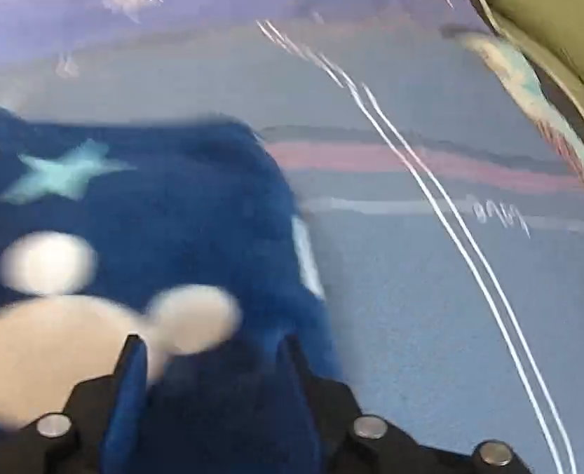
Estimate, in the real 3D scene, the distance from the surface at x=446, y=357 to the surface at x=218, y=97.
25.2 cm
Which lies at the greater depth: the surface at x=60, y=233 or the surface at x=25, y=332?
the surface at x=60, y=233
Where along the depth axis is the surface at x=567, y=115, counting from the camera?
51.6 cm
